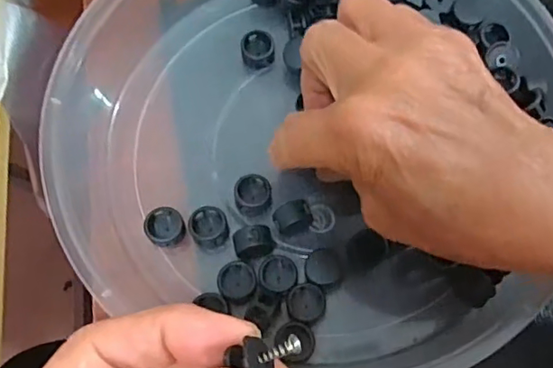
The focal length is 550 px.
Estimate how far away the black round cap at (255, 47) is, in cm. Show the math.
Edges: (257, 30), (257, 69)
True size ≈ 2.1 cm
Size in the image = 69 - 30 = 39 px
Depth = focal length · true size / size in the image = 550 · 2.1 / 39 = 29.6 cm
